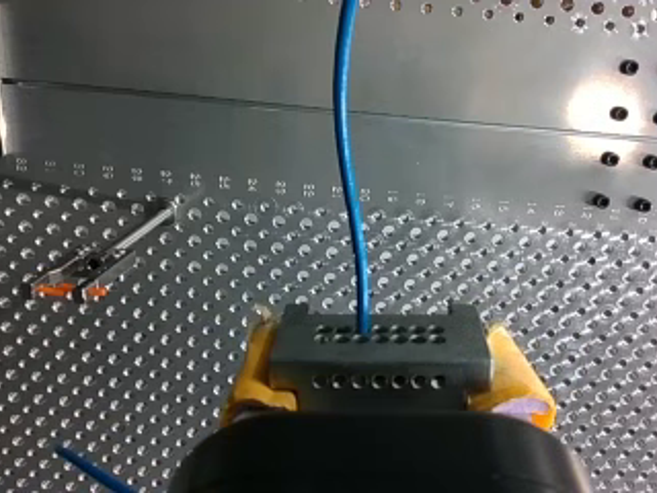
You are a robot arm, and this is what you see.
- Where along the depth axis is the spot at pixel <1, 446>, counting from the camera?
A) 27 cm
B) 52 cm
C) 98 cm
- B
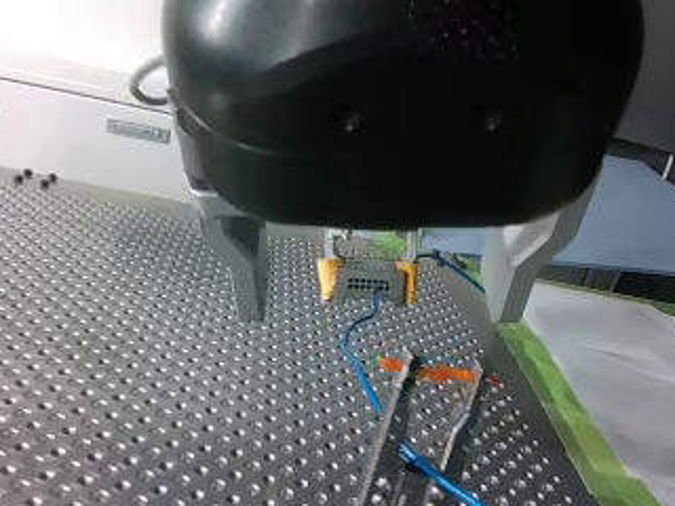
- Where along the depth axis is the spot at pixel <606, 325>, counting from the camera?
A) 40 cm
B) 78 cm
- B
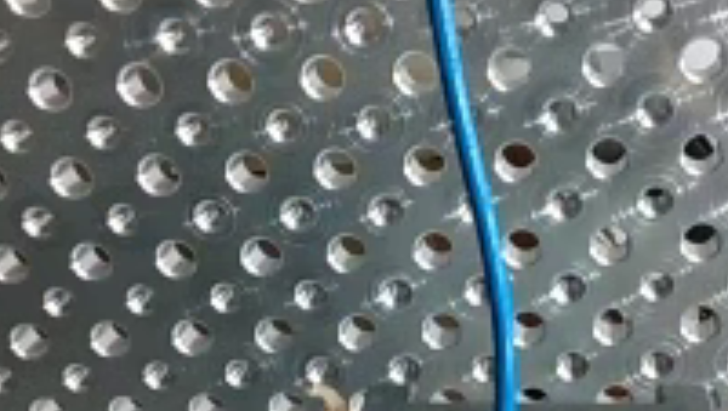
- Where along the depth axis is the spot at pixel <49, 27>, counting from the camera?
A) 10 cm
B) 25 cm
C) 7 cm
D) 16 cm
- B
